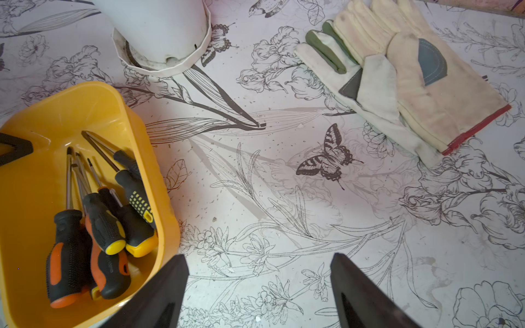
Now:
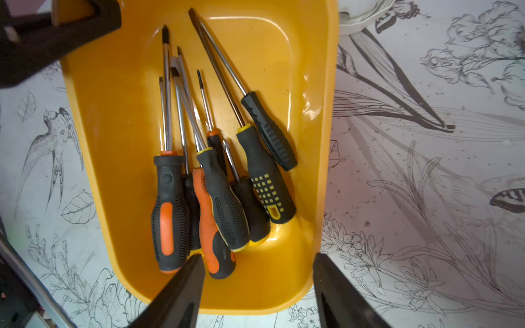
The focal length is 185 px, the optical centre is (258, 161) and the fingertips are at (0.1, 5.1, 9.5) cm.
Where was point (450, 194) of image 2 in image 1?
[269, 176]
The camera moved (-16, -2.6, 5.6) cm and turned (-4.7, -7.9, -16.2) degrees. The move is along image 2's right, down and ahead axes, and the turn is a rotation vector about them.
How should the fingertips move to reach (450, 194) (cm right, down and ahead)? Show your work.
Match in image 1: (269, 176)
Lens distortion: small
With the camera's turn undone = (269, 176) rotated by (4.7, 7.9, 16.2) degrees = (292, 167)
Disparity in x = 292 - 450 = -158 px
Pixels from centre = 292 - 258 = 34 px
Depth = (focal length × move right - pixels from centre × move ahead) / disparity = (185 × (-16) - 34 × 5.6) / (-158) = (-2960 - 190.4) / (-158) = -3150.4 / (-158) = 19.9 cm
Right of the camera ≈ 20.8 cm
Down from the camera ≈ 3.4 cm
From the fingertips = (right, down, depth) - fingertips = (20.8, 3.4, 19.9) - (0.1, 5.1, 9.5) = (20.7, -1.7, 10.4) cm
Between the fingers? no
